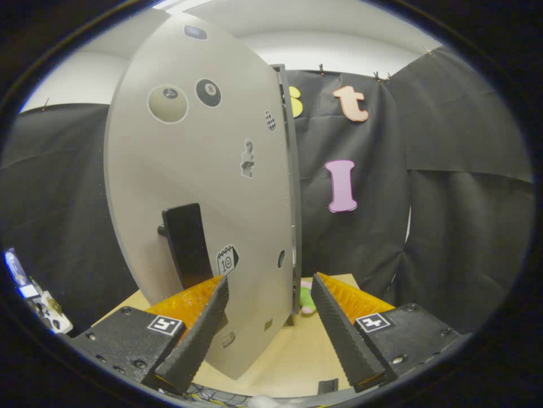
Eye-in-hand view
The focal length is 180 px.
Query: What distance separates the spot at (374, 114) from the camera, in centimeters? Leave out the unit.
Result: 79.1
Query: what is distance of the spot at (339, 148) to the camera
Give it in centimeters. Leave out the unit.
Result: 88.3
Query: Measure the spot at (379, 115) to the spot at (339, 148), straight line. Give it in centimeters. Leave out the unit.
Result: 37.3
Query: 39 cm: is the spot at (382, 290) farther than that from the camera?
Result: yep
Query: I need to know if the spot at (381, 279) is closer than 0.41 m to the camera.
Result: nope
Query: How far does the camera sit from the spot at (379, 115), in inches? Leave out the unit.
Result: 30.9
